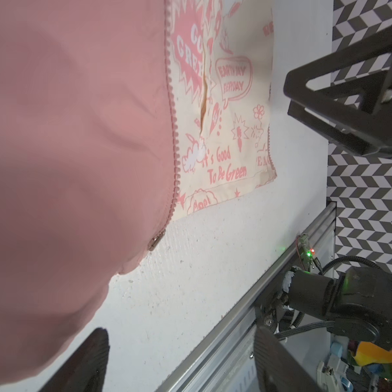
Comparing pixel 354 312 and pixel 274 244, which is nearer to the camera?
pixel 354 312

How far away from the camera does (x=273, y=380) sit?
7.2 centimetres

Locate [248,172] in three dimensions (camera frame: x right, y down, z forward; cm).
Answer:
(6.6, -2.6, 28.7)

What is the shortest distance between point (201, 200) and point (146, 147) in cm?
12.1

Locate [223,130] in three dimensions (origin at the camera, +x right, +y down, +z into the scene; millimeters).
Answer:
(28, -63, 241)

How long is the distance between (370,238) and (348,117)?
1.760 feet

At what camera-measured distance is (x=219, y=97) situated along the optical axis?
0.225 m

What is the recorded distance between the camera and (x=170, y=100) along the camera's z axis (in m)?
0.124

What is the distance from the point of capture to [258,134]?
287mm

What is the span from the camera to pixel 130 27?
3.75 inches

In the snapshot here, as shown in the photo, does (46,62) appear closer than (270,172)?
Yes

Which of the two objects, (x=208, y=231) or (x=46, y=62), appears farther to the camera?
(x=208, y=231)

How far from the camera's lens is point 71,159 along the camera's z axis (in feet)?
0.272

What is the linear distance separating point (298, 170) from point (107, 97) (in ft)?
1.309

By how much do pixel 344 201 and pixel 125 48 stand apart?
2.062ft

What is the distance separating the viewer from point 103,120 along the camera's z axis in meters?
0.091

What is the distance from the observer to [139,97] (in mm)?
104
